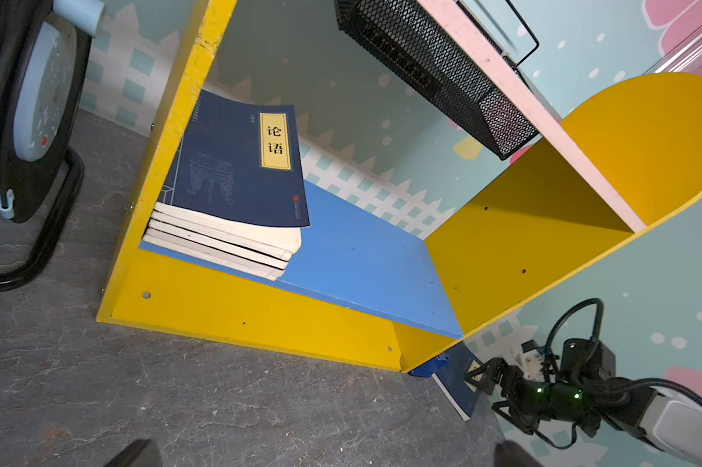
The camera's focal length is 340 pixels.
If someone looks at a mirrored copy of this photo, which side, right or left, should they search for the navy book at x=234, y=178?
right
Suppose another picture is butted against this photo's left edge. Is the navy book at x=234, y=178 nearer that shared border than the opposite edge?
yes
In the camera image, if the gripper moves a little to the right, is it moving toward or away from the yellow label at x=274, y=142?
away from
